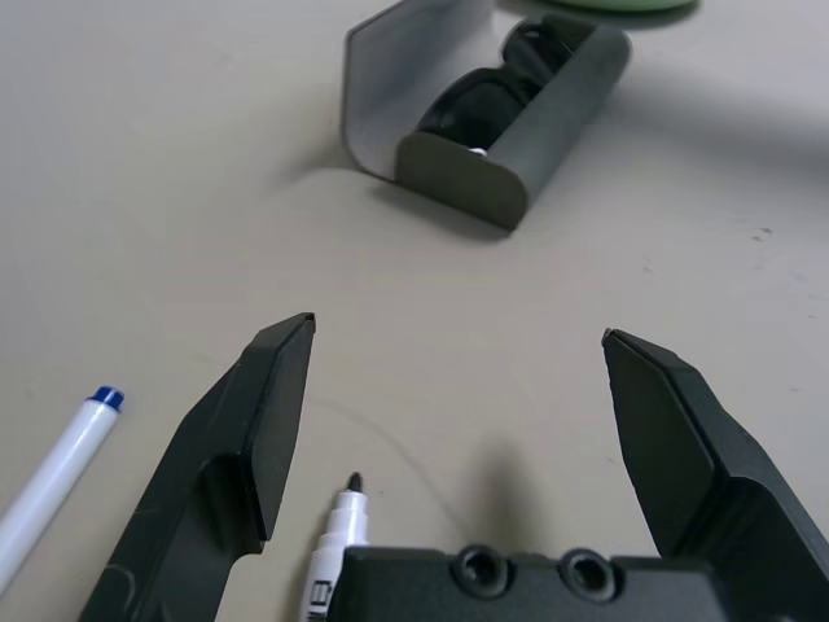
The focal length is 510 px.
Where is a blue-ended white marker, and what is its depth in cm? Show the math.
Pixel: (65, 472)
Edge pixels: (32, 474), (66, 496)
Apparent size = sqrt((66 - 32)^2 + (496 - 474)^2) = 40 px
Physical size: about 1.1 cm
Depth = focal length * physical size / apparent size = 510 * 1.1 / 40 = 14.0 cm
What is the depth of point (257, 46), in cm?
28.8
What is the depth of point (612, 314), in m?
0.179
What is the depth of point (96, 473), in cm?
14.1
